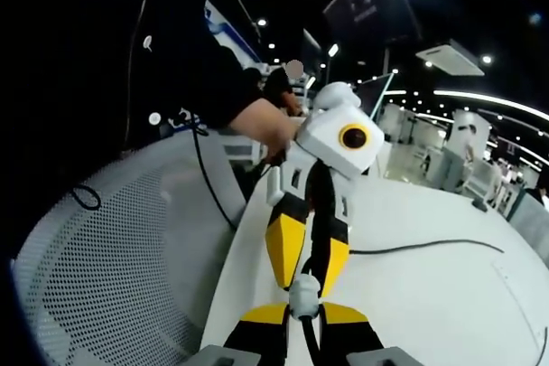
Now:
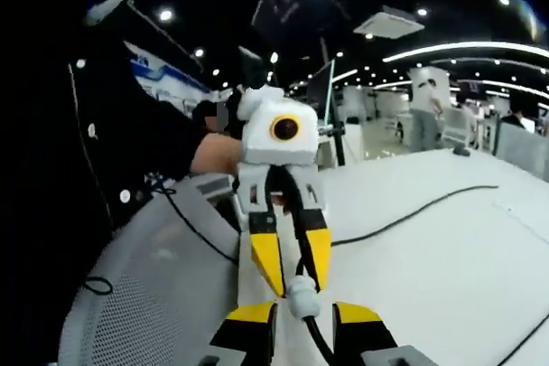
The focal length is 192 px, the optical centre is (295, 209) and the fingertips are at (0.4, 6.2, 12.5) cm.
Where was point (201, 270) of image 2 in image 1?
[199, 225]
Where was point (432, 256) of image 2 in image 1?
[428, 292]
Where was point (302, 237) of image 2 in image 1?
[323, 240]
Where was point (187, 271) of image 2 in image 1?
[184, 220]
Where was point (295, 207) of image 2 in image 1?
[324, 210]
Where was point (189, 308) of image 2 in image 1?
[172, 258]
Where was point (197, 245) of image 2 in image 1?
[205, 198]
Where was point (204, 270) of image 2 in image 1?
[201, 226]
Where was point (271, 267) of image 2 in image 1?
[289, 255]
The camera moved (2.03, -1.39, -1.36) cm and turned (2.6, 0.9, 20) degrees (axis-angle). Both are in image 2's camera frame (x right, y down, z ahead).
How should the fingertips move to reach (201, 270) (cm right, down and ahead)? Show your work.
In image 1: (199, 225)
Lens distortion: too large to triangulate
Depth by eye ≈ 24.8 cm
Right of the camera ≈ -13.8 cm
Down from the camera ≈ 8.9 cm
Offset = (right, down, depth) - fingertips = (-13.8, 8.9, 24.8) - (0.4, 6.2, 12.5) = (-14.2, 2.7, 12.3) cm
Would the fingertips close on that exact spot? no
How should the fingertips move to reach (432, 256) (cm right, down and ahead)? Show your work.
In image 1: (428, 292)
Lens distortion: too large to triangulate
Depth by eye ≈ 22.7 cm
Right of the camera ≈ 20.7 cm
Down from the camera ≈ 7.0 cm
Offset = (right, down, depth) - fingertips = (20.7, 7.0, 22.7) - (0.4, 6.2, 12.5) = (20.3, 0.8, 10.2) cm
Would the fingertips close on that exact spot? no
